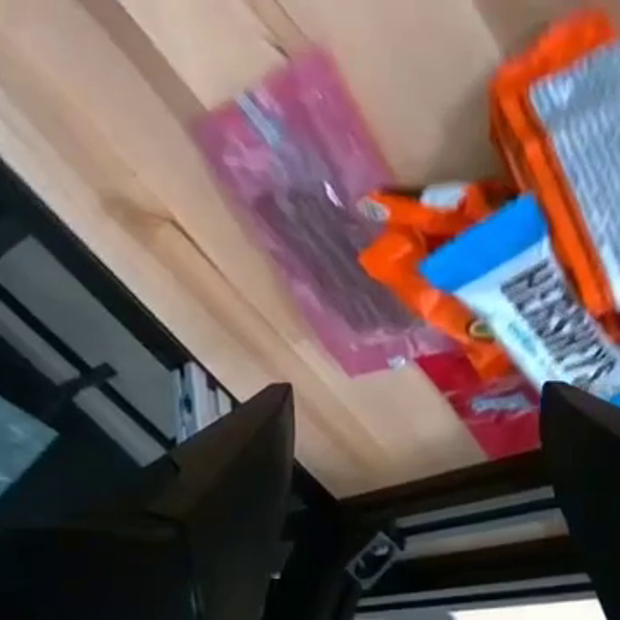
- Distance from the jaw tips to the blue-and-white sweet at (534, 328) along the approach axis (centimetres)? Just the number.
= 5.2
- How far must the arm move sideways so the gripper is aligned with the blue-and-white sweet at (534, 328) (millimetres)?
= 36 to the right
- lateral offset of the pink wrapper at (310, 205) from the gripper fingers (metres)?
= 0.032 to the left
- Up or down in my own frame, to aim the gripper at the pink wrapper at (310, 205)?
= up
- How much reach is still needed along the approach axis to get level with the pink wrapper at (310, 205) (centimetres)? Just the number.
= 9.6
